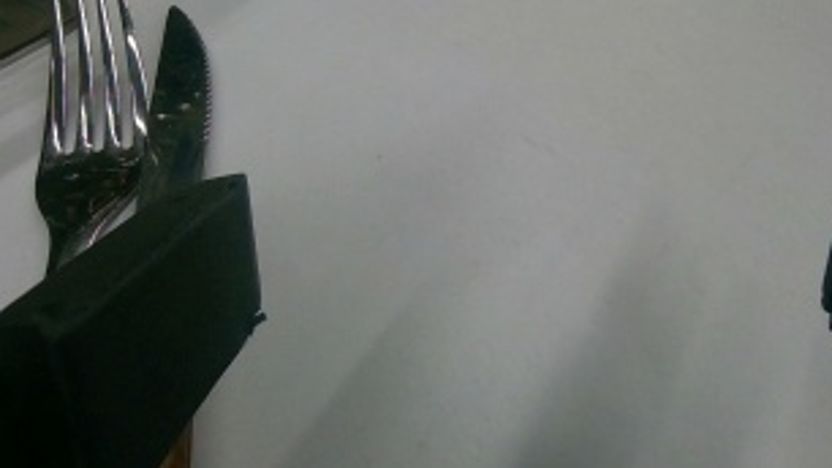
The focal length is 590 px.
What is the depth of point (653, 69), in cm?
19.7
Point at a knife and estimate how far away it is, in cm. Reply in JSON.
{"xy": [172, 159], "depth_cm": 14.6}
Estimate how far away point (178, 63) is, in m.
0.165
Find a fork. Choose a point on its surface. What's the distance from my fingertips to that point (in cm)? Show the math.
Where the fingertips would meet: pixel (537, 194), depth ≈ 11.4 cm
Fork: pixel (88, 164), depth ≈ 14.2 cm
Ahead = object depth − fingertip depth = 14.2 − 11.4 = 2.8 cm
Right of the fingertips ≈ -10.6 cm
Down from the fingertips ≈ -0.5 cm
Straight-line distance = √(ahead² + right² + down²) = √(2.8² + (-10.6)² + (-0.5)²) = 11.0 cm
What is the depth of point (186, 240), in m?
0.070
